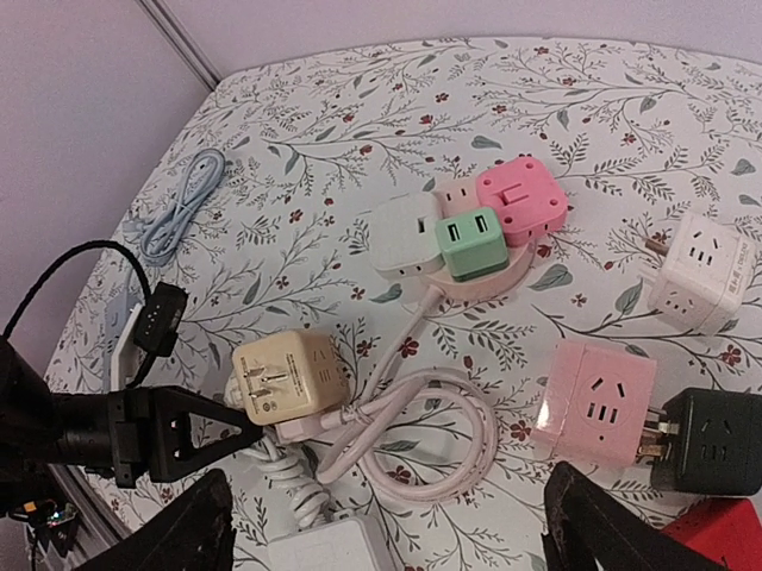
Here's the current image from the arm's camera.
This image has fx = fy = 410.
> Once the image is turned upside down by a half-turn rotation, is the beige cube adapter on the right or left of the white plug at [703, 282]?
right
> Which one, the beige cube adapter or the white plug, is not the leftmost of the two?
the white plug
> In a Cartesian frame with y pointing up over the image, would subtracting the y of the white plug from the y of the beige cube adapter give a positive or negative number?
negative
